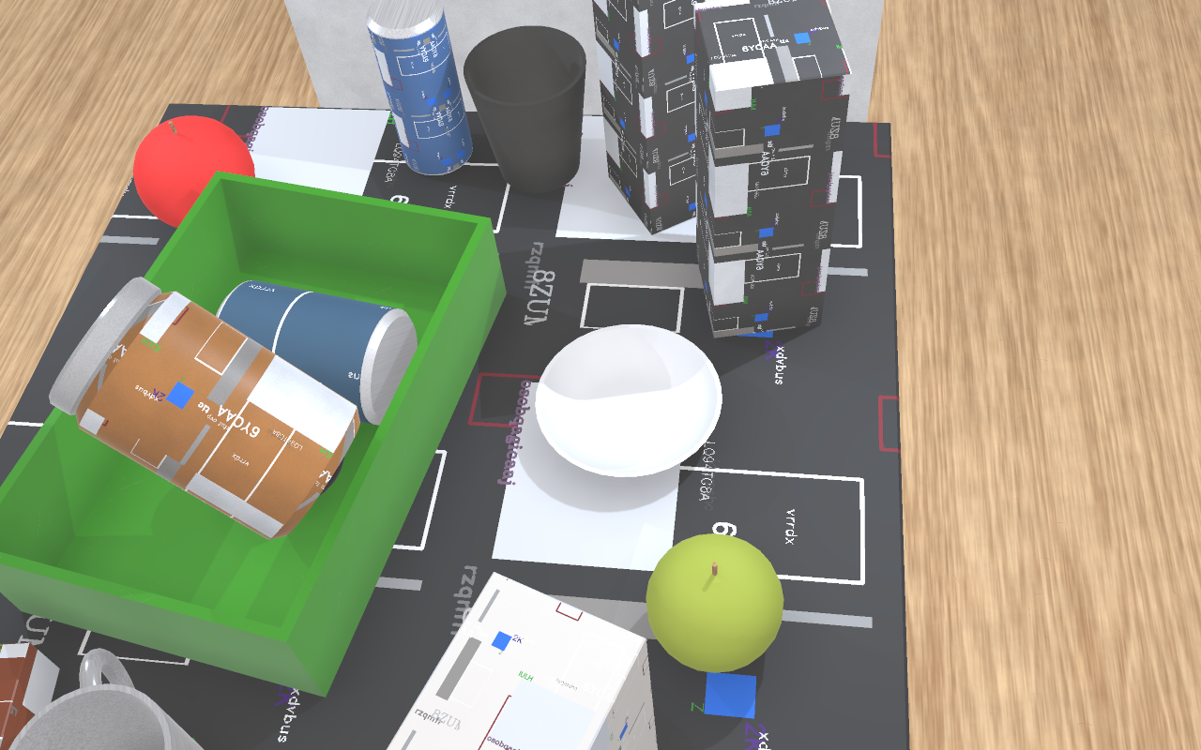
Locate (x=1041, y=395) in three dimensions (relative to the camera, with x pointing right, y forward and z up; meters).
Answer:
(0.619, 1.641, -0.028)

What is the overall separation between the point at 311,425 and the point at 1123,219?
1.579 metres

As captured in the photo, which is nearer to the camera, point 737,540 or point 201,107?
point 737,540

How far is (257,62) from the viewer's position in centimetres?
221.3

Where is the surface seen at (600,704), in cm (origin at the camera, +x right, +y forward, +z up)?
(0.0, 46.7, -13.2)

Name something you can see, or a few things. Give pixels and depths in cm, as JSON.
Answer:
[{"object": "bowl", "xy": [629, 400], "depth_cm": 74.5}, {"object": "mug", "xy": [103, 715], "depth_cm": 58.5}]

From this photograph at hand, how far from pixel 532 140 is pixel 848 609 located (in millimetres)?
384

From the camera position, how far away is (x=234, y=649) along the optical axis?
0.624 meters

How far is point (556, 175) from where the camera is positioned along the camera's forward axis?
2.807 feet

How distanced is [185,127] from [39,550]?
0.311 metres

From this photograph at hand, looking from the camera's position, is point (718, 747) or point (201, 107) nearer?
point (718, 747)

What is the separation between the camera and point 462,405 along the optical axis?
2.486 feet

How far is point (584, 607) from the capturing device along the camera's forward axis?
66.7 cm

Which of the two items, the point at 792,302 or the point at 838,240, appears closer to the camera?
the point at 792,302

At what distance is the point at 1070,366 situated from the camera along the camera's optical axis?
1666 millimetres

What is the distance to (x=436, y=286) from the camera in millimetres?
816

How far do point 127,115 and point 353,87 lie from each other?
1.063m

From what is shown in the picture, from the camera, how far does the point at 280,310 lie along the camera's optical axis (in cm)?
71.5
